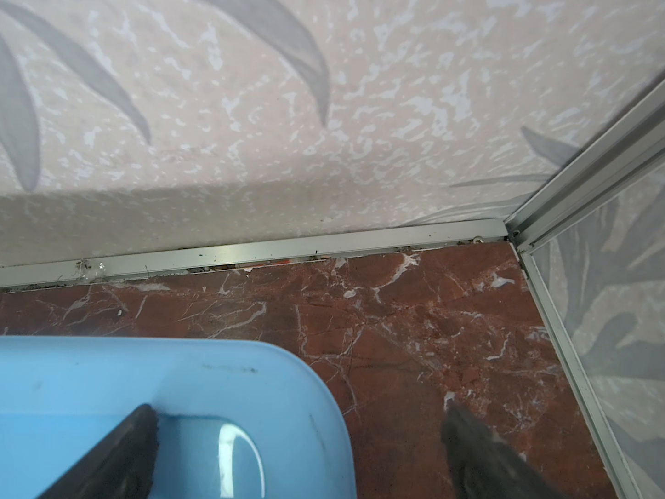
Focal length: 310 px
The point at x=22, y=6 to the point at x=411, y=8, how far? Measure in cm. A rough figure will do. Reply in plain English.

~19 centimeters

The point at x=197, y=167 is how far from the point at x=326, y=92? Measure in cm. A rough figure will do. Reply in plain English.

Roughly 12 centimeters in a straight line.

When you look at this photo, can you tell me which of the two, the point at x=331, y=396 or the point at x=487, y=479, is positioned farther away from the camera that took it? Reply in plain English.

The point at x=331, y=396, I'd say.

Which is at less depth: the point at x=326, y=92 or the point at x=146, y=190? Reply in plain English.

Closer: the point at x=326, y=92

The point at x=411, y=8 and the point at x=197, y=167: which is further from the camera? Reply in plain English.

That's the point at x=197, y=167.

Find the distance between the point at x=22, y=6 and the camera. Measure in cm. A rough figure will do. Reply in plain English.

The depth is 13 centimeters.

